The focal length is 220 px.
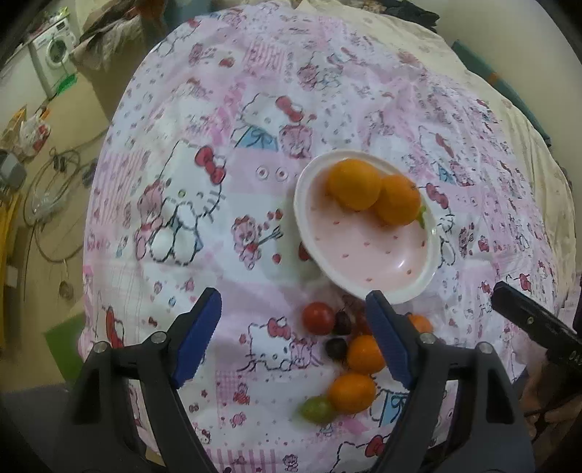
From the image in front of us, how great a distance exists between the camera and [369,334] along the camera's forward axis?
194 mm

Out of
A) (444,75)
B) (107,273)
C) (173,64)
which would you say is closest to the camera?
(107,273)

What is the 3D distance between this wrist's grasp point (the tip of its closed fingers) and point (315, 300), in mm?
91

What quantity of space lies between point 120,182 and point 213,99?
0.172 meters

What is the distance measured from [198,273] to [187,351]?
0.122 m

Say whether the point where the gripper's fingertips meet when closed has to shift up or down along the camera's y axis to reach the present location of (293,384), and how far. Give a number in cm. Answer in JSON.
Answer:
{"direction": "down", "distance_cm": 10.2}

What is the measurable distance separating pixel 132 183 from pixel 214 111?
0.139 m

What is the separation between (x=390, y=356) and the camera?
7.5 centimetres

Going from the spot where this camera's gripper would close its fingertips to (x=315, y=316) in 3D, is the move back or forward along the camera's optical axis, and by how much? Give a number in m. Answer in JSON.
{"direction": "forward", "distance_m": 0.061}

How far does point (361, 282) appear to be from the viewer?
0.220m

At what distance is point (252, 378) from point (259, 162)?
0.730 feet

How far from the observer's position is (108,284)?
168 mm

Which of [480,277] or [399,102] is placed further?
[399,102]

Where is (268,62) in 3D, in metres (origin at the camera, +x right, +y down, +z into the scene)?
(-0.045, -0.327, 0.335)

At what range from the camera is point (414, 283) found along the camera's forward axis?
0.222 metres

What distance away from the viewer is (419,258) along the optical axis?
0.248 meters

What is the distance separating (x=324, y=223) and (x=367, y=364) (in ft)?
0.502

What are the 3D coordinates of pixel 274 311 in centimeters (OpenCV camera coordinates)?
(-1.7, 7.2, 19.9)

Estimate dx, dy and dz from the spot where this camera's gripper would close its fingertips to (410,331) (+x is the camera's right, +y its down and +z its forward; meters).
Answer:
(0.047, 0.004, -0.056)

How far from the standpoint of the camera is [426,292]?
23.5cm

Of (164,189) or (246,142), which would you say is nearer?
(164,189)

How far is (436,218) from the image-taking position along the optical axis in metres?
0.280

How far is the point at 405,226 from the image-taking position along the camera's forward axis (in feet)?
0.897

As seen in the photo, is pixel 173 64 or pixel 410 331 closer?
pixel 410 331

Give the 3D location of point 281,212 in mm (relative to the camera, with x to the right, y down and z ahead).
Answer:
(-11, -22, 234)

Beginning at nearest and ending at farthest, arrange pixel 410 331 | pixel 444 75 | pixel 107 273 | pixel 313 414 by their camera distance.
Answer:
pixel 410 331, pixel 313 414, pixel 107 273, pixel 444 75

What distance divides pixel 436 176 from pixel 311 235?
0.260 m
